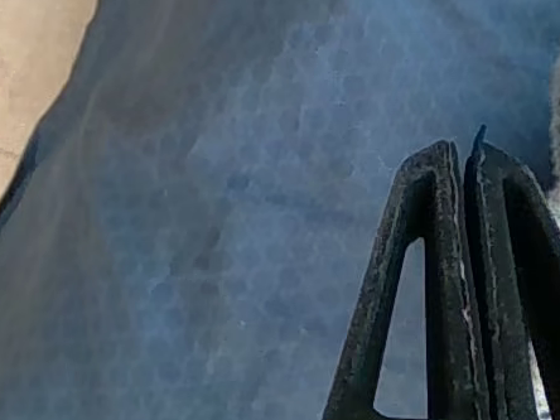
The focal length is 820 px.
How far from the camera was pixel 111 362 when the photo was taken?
23.2 cm

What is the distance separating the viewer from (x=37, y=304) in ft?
0.83

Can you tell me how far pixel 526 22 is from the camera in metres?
0.23

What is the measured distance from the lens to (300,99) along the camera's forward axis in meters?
0.22

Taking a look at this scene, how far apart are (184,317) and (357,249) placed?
5.1cm

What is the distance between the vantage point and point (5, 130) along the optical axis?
2.329 ft

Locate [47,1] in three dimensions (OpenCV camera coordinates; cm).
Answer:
(-19.1, -17.2, 70.0)

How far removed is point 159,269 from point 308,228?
0.141ft

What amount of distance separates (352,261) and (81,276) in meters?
0.08

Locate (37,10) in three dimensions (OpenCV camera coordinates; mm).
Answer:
(-198, -164, 699)

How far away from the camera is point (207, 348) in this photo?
0.23 metres

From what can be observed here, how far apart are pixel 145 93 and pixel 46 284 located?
64mm

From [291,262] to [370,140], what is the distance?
0.130 feet

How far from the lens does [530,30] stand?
22.6 cm

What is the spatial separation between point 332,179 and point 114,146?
6.8cm

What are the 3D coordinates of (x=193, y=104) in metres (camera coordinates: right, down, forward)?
(-0.024, -0.030, 0.233)

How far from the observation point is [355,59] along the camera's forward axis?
0.722 feet

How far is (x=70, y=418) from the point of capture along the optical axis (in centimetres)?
23.5
